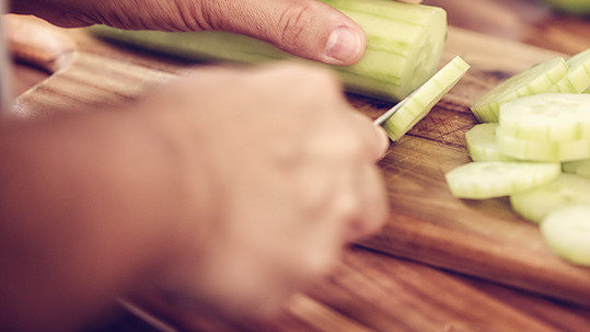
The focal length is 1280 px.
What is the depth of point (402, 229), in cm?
45.8
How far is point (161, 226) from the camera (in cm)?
35.2
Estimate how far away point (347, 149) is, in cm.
38.4
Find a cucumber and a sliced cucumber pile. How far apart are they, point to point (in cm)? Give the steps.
Cucumber: pixel (370, 77), depth ≈ 52.2 cm
Sliced cucumber pile: pixel (587, 152), depth ≈ 46.9 cm
Offset across the image ≈ 8.6 cm
Depth offset = 52.2 - 46.9 = 5.3 cm
Distance = √(offset across the image² + depth offset²) = √(8.6² + 5.3²) = 10.1 cm
